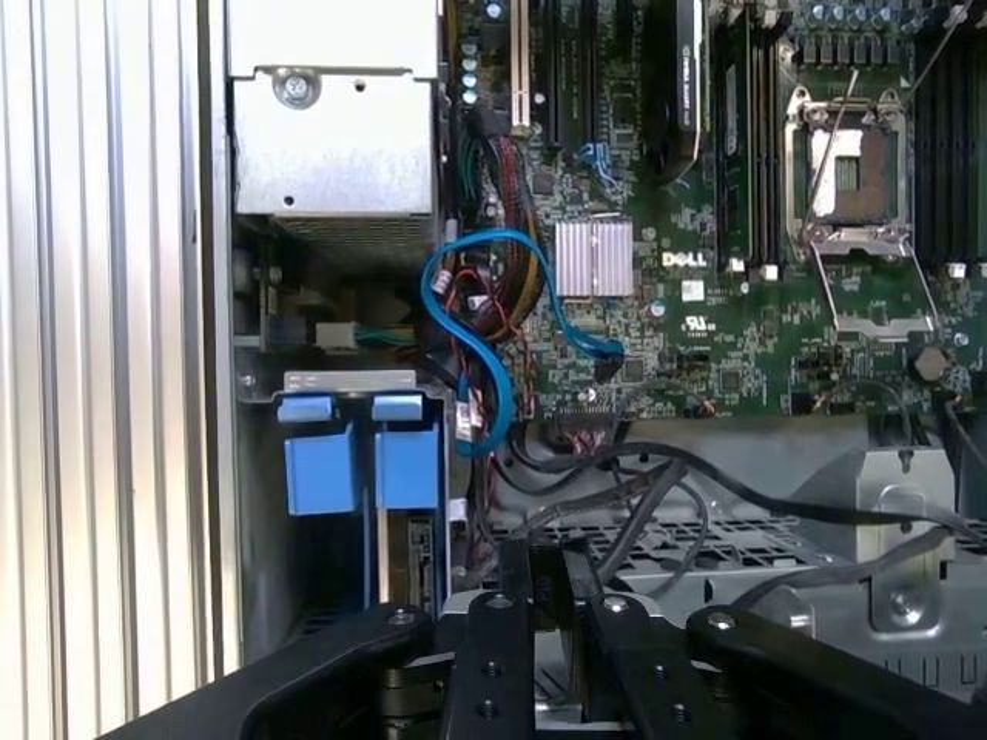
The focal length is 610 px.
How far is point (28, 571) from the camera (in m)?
0.34
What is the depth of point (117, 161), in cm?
34.1
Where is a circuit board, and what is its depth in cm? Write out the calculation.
Pixel: (731, 322)
Edges: (748, 33), (754, 413)
Apparent size = sqrt((754 - 748)^2 + (413 - 33)^2) = 380 px
Real size ≈ 21.1 cm
Distance from the camera = focal length * real size / apparent size = 610 * 21.1 / 380 = 33.9 cm
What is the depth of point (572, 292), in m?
0.34
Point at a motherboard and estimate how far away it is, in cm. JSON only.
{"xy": [759, 201], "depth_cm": 34.6}
